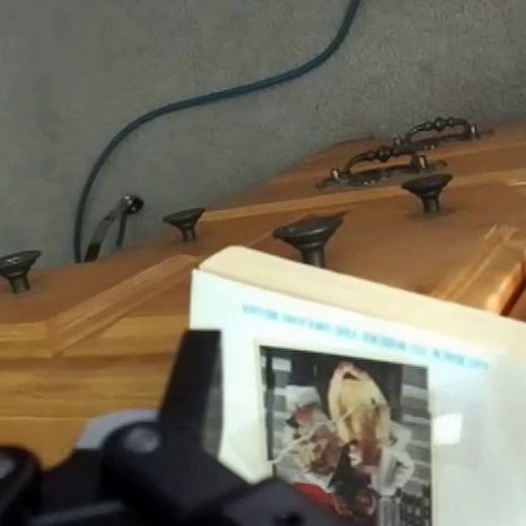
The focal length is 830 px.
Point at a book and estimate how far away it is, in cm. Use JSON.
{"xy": [500, 426], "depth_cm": 20.2}
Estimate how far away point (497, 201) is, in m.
0.481
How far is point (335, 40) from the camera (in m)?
1.020
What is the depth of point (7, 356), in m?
0.356
